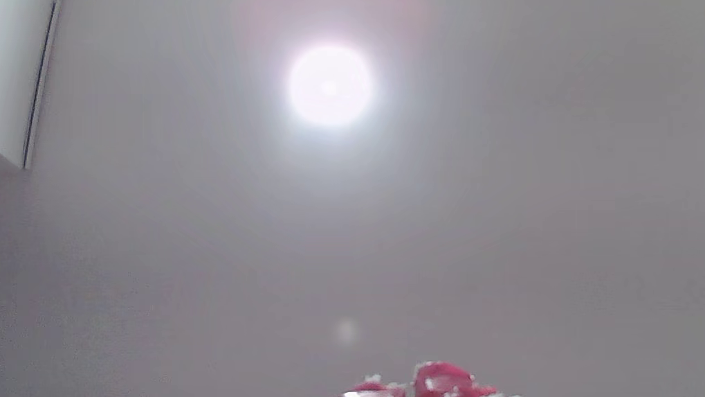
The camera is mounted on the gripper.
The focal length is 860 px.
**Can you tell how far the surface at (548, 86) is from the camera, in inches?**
Somewhere near 43.4 in.

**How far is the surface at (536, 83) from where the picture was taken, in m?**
Somewhere near 1.103 m.

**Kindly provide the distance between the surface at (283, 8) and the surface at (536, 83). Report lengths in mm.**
approx 351 mm

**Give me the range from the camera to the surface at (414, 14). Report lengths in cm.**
Roughly 112.0 cm.

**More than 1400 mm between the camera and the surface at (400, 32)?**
nope

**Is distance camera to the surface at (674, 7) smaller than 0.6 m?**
nope

